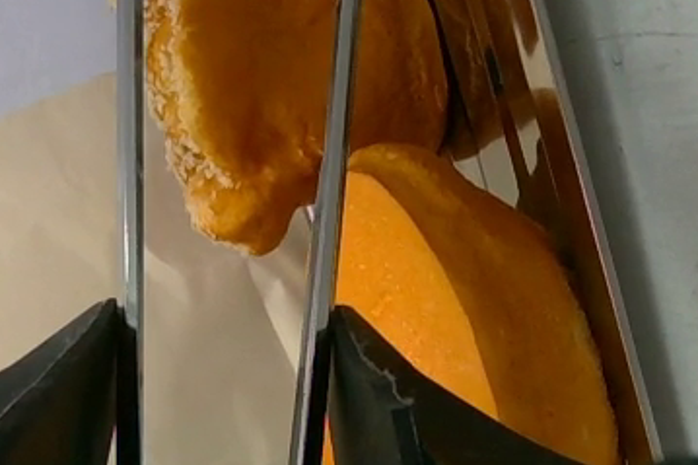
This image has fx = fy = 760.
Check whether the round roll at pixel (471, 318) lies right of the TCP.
Yes

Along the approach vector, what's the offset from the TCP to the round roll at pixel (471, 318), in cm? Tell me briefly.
About 1.5 cm.

